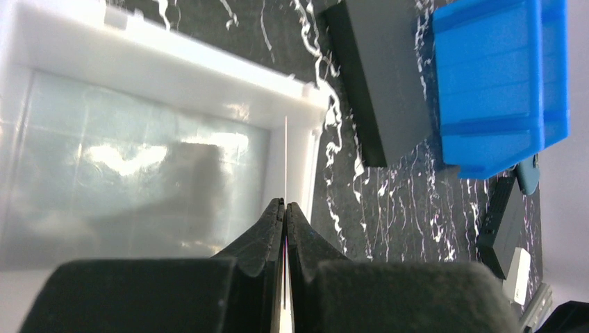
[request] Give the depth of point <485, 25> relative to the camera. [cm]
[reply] That's 34.9 cm.
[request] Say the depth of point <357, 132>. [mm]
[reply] Somewhere near 305 mm.
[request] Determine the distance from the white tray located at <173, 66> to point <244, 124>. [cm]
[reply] Straight line: 9.2 cm.
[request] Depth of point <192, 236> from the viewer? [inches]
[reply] About 7.9 in from the camera.
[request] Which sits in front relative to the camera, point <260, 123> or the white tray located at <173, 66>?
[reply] the white tray located at <173, 66>
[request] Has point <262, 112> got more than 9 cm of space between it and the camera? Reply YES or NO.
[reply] YES
